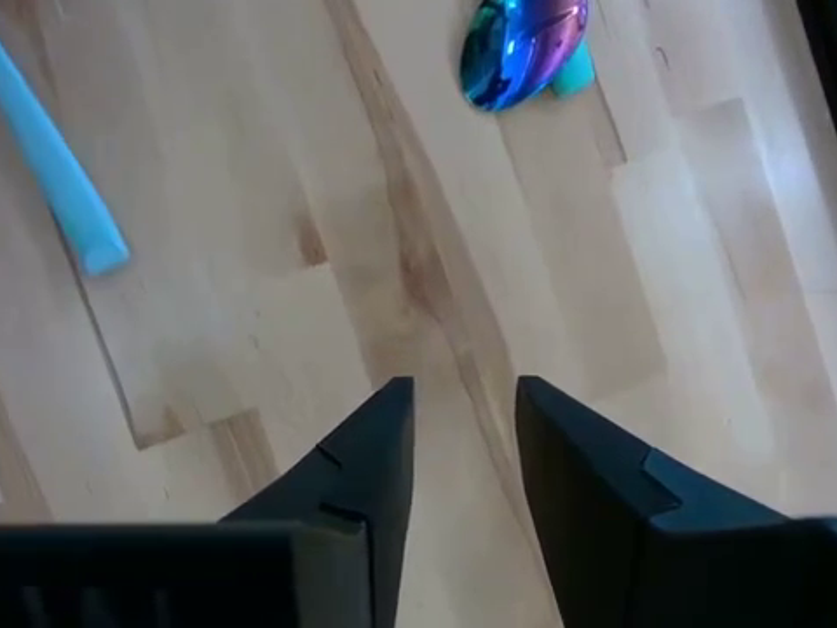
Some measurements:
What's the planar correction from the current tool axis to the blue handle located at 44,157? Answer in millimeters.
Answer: Aligning the claw with the blue handle located at 44,157 in the gripper frame takes 145 millimeters left and 37 millimeters up.
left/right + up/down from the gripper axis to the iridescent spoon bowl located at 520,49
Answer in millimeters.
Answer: Aligning the claw with the iridescent spoon bowl located at 520,49 in the gripper frame takes 28 millimeters right and 75 millimeters up.
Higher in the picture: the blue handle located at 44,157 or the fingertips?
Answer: In the picture, the blue handle located at 44,157 appears higher than the fingertips.
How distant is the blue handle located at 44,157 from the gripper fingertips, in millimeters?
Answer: That's about 184 millimeters.
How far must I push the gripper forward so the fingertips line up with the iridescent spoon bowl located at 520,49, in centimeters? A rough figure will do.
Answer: Roughly 16 centimeters ahead of the tips.
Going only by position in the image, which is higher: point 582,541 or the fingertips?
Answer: In the image, the fingertips appear higher than point 582,541.
